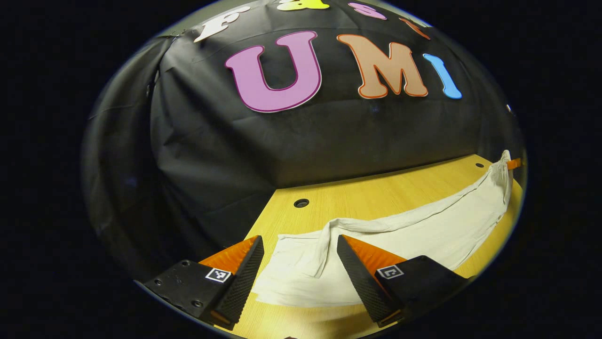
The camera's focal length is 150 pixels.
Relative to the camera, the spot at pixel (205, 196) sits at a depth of 20.2 in.
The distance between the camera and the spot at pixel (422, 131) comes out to 15.9 in.
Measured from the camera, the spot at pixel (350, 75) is 13.2 in away.
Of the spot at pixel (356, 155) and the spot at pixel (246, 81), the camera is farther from the spot at pixel (356, 155).
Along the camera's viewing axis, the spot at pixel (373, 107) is 15.0 in out.
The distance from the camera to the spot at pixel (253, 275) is 3.4 in.
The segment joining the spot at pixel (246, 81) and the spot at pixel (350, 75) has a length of 12.2 in.
